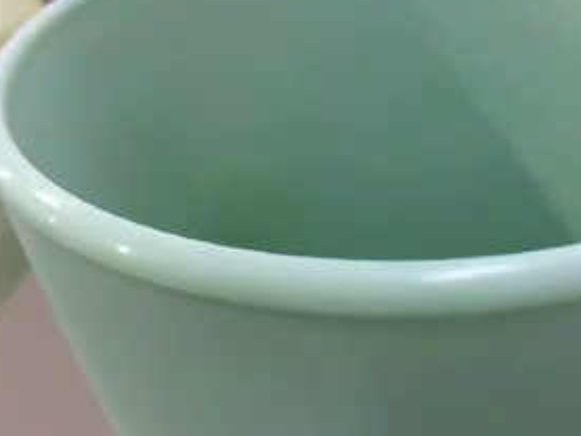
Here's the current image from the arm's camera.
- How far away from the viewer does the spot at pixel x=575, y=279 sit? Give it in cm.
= 5.2
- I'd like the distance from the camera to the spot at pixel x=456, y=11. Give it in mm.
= 120
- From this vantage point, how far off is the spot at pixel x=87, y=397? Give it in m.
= 0.288
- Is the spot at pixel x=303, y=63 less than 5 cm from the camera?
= no
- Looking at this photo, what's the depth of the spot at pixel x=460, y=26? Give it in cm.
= 12.1
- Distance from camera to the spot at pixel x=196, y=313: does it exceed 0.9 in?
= yes
